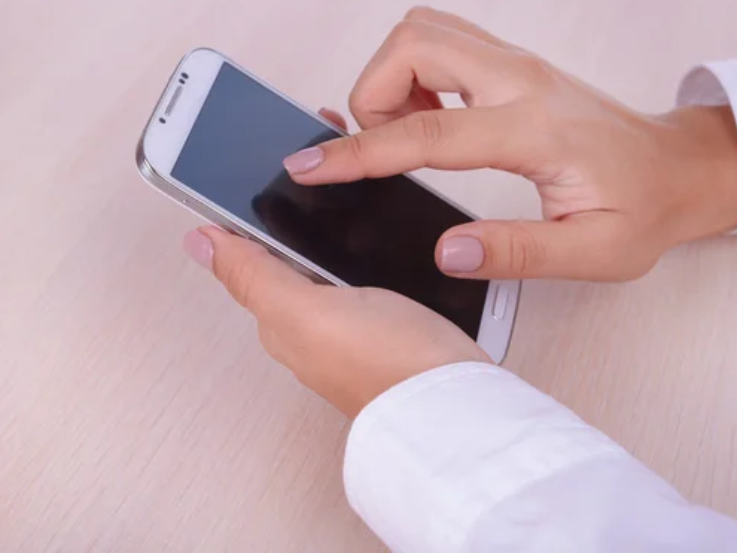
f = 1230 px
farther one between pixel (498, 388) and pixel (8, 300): Pixel (8, 300)
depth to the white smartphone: 37.5 cm
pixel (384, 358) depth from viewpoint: 33.8 cm
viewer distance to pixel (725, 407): 37.0 cm
